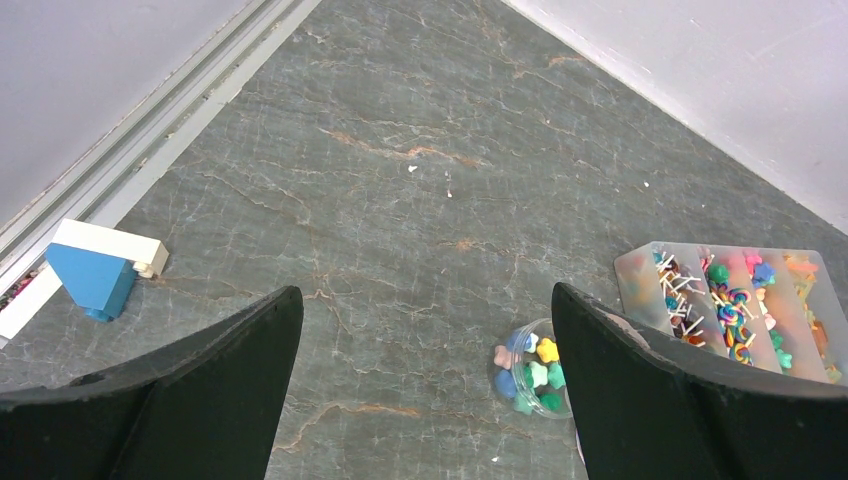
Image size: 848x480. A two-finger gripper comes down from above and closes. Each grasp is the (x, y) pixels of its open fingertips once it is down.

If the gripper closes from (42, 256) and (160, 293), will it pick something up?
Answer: Yes

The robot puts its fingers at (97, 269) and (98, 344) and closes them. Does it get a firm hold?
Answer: No

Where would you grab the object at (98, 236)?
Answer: [[63, 313], [161, 233]]

